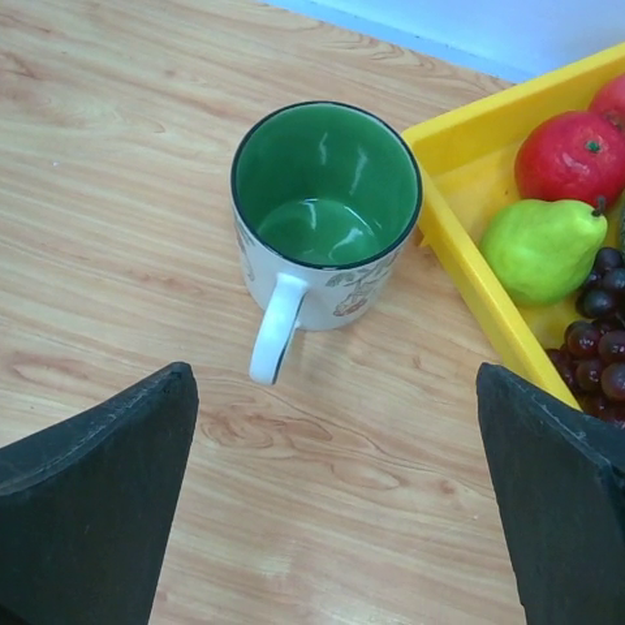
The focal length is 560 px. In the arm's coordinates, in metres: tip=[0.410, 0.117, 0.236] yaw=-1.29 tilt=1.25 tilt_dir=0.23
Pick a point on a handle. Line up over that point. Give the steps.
Handle: at (283, 309)
Where the gripper would land: (292, 463)
Gap right in the picture ≈ -0.010 m
Gap up in the picture ≈ 0.066 m
Picture right, in the arm's axes = (cos(yaw), sin(yaw)) = (cos(-1.29), sin(-1.29)) = (0.277, -0.961)
Picture up, in the arm's axes = (-sin(yaw), cos(yaw)) = (0.961, 0.277)
Move = gap right × picture right + gap up × picture up = -0.010 × (0.277, -0.961) + 0.066 × (0.961, 0.277) = (0.061, 0.028) m
New position = tip + move = (0.410, 0.117) + (0.061, 0.028) = (0.471, 0.145) m
Distance to move = √(0.061² + 0.028²) = 0.067 m
Lined up to begin with (within 0.02 m)? 0.067 ≥ 0.02, so no
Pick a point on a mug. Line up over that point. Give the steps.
Mug: at (324, 168)
Where the gripper would land: (292, 463)
Gap right in the picture ≈ 0.015 m
Gap up in the picture ≈ 0.181 m
Picture right, in the arm's axes = (cos(yaw), sin(yaw)) = (cos(-1.29), sin(-1.29)) = (0.277, -0.961)
Picture up, in the arm's axes = (-sin(yaw), cos(yaw)) = (0.961, 0.277)
Move = gap right × picture right + gap up × picture up = 0.015 × (0.277, -0.961) + 0.181 × (0.961, 0.277) = (0.178, 0.036) m
New position = tip + move = (0.410, 0.117) + (0.178, 0.036) = (0.588, 0.153) m
Distance to move = √(0.178² + 0.036²) = 0.182 m
Lined up to begin with (within 0.02 m)? 0.182 ≥ 0.02, so no
